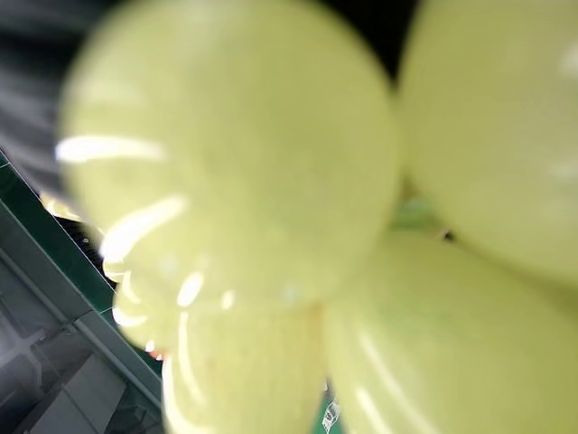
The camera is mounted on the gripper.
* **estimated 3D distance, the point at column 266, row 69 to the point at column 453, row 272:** 4 cm
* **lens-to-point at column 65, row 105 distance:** 5 cm
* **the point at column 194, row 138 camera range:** 4 cm
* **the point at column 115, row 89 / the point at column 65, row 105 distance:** 1 cm
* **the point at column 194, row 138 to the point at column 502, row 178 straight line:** 5 cm
